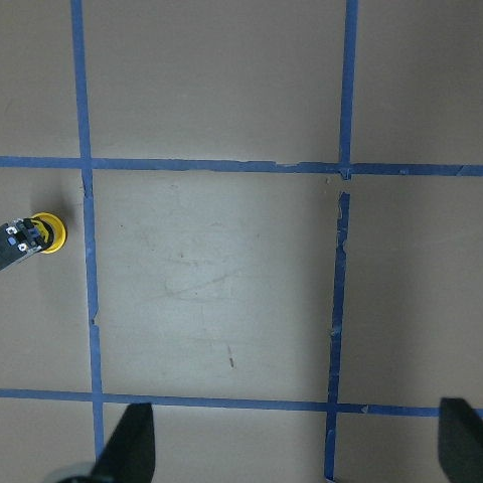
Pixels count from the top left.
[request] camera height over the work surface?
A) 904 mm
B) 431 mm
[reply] B
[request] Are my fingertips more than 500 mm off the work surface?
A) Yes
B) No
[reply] B
